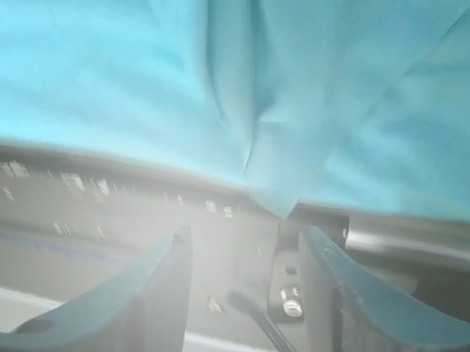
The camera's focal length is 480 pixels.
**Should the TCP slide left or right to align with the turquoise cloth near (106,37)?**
Left.

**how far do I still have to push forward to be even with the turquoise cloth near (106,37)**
7.7 centimeters.

